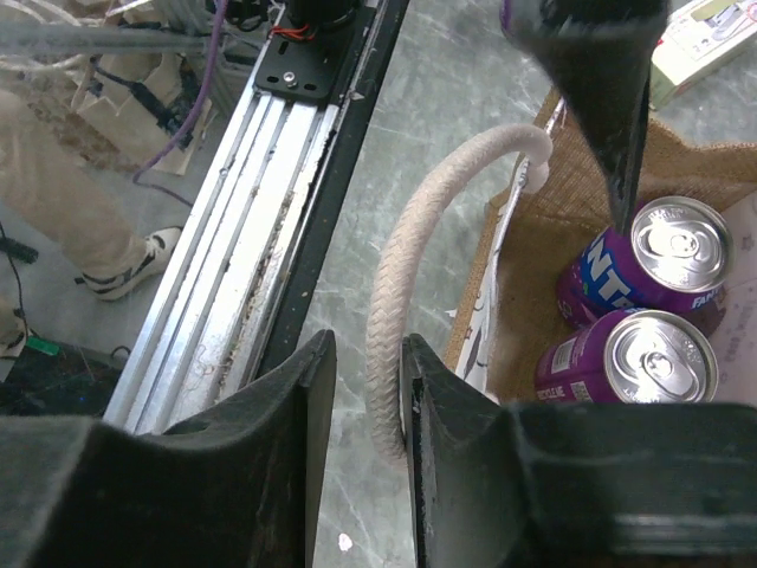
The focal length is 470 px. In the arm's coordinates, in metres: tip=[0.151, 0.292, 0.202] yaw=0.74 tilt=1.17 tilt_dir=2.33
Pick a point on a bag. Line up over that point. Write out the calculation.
Bag: at (509, 322)
Where the gripper would land: (377, 333)
Gap right in the picture ≈ 0.084 m
Gap up in the picture ≈ 0.043 m
Picture right, in the arm's axes = (cos(yaw), sin(yaw)) = (cos(0.74), sin(0.74)) = (0.738, 0.674)
Picture up, in the arm's axes = (-sin(yaw), cos(yaw)) = (-0.674, 0.738)
Move = gap right × picture right + gap up × picture up = 0.084 × (0.738, 0.674) + 0.043 × (-0.674, 0.738) = (0.033, 0.088) m
Goal = tip + move = (0.151, 0.292) + (0.033, 0.088) = (0.184, 0.380) m
Distance to move = √(0.033² + 0.088²) = 0.094 m
Lined up to begin with (within 0.02 m)? 0.094 ≥ 0.02, so no
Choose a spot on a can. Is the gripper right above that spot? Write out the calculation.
Can: at (640, 355)
Where the gripper would land: (377, 333)
Gap right in the picture ≈ 0.123 m
Gap up in the picture ≈ 0.003 m
Picture right, in the arm's axes = (cos(yaw), sin(yaw)) = (cos(0.74), sin(0.74)) = (0.738, 0.674)
Picture up, in the arm's axes = (-sin(yaw), cos(yaw)) = (-0.674, 0.738)
Move = gap right × picture right + gap up × picture up = 0.123 × (0.738, 0.674) + 0.003 × (-0.674, 0.738) = (0.089, 0.085) m
Goal = tip + move = (0.151, 0.292) + (0.089, 0.085) = (0.240, 0.377) m
Distance to move = √(0.089² + 0.085²) = 0.123 m
Lined up (within 0.02 m)? 0.123 ≥ 0.02, so no
